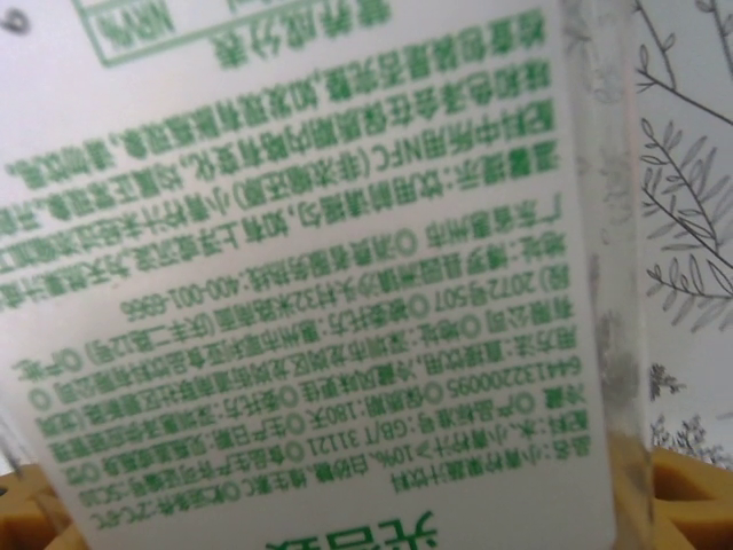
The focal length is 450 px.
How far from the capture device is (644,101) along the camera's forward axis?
3.05 inches

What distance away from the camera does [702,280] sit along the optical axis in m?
0.089

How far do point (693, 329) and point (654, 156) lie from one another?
0.127 ft

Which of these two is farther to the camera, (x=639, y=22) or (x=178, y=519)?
(x=639, y=22)

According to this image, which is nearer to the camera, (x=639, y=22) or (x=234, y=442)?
(x=234, y=442)

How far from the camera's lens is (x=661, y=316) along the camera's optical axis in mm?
92

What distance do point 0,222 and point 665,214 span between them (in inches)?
3.96

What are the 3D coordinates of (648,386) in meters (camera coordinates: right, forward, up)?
(0.061, 0.097, -0.025)

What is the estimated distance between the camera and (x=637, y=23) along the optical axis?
0.073m

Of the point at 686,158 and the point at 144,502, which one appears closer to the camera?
the point at 144,502

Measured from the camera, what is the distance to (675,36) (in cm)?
7.4

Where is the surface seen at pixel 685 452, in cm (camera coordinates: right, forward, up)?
(7.5, 10.5, -4.2)

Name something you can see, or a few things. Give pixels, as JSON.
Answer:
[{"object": "white-labelled bottle", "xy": [321, 262]}]

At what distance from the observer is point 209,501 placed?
0.051m

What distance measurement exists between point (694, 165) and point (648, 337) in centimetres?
3.5

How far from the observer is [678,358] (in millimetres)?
96

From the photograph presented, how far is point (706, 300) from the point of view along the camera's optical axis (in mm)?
91

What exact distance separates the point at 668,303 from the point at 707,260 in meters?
0.011
